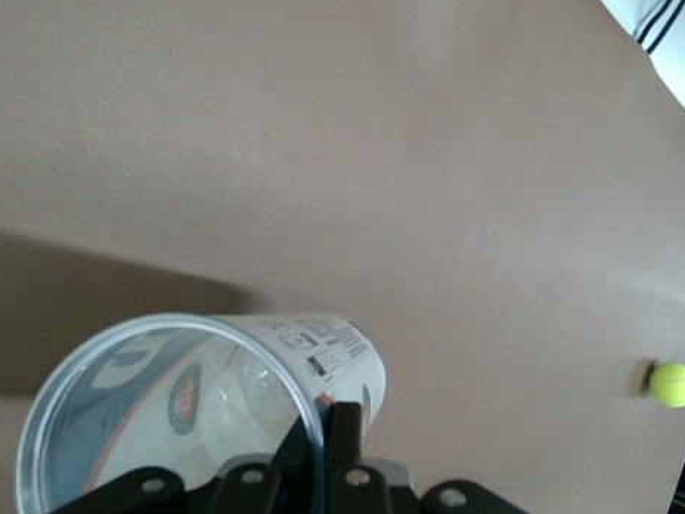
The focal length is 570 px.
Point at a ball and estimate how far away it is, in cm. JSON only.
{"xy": [672, 383], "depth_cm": 101.4}
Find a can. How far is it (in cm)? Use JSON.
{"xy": [183, 393], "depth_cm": 19.5}
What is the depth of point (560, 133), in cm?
58.8
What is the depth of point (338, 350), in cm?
20.1
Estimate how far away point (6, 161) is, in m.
0.246
